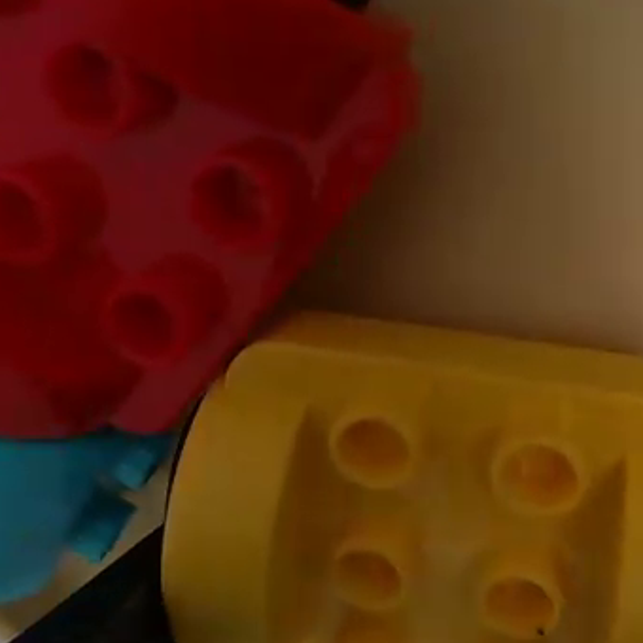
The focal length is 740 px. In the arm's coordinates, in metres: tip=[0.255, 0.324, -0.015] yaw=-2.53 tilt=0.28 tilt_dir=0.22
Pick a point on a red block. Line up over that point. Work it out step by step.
Red block: at (59, 186)
Spot straight below the gripper: (437, 555)
Offset right in the picture ≈ -0.033 m
Offset up in the picture ≈ 0.050 m
Picture right, in the arm's axes = (cos(yaw), sin(yaw)) = (cos(-2.53), sin(-2.53)) = (-0.819, -0.574)
Picture up, in the arm's axes = (-sin(yaw), cos(yaw)) = (0.574, -0.819)
Move = offset right × picture right + offset up × picture up = -0.033 × (-0.819, -0.574) + 0.050 × (0.574, -0.819) = (0.056, -0.022) m
Target = tip + move = (0.255, 0.324) + (0.056, -0.022) = (0.311, 0.302) m
Length of the move = √(0.056² + (-0.022)²) = 0.060 m
Lined up before the move (within 0.02 m)? 0.060 ≥ 0.02, so no
